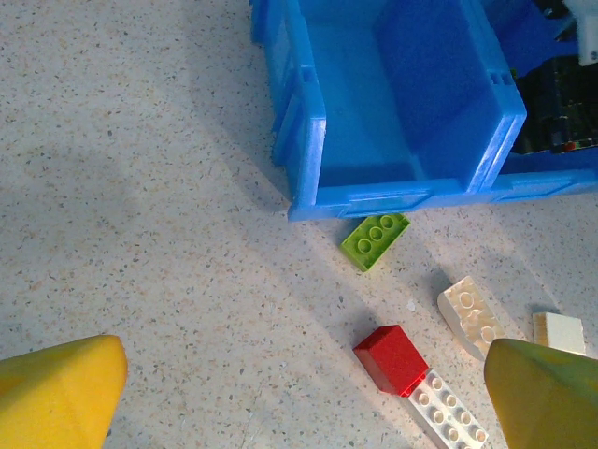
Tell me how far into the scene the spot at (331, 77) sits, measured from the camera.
The camera depth at the spot at (331, 77) is 36.4 centimeters.
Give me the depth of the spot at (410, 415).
The camera sees the spot at (410, 415) at a depth of 28.2 centimeters.
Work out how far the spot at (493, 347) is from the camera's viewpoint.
From where the picture was taken, the spot at (493, 347) is about 8.9 centimeters away.
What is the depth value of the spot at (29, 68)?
From the look of it, the spot at (29, 68) is 29.7 centimeters from the camera.
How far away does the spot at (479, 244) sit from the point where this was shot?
The spot at (479, 244) sits 34.7 centimeters from the camera.
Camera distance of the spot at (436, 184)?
The range from the camera to the spot at (436, 184) is 28.8 centimeters.
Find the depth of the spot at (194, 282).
Relative to the camera, the spot at (194, 282) sits at a depth of 27.5 centimeters.
